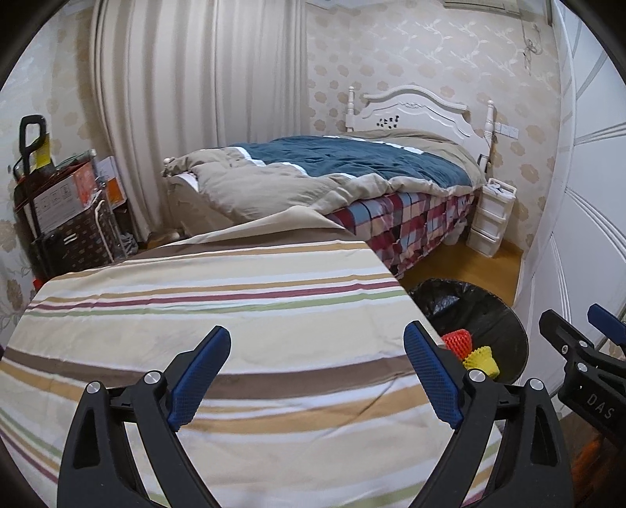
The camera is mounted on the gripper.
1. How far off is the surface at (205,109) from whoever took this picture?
The camera is 150.2 cm from the surface at (205,109).
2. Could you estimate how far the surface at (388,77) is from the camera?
Somewhere near 181.9 cm.
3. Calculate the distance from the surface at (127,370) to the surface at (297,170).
67.7 cm
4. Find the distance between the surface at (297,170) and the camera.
It's 70.7 cm away.
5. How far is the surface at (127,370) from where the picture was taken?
About 19.3 cm from the camera.
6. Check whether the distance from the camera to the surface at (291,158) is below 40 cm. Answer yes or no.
No.
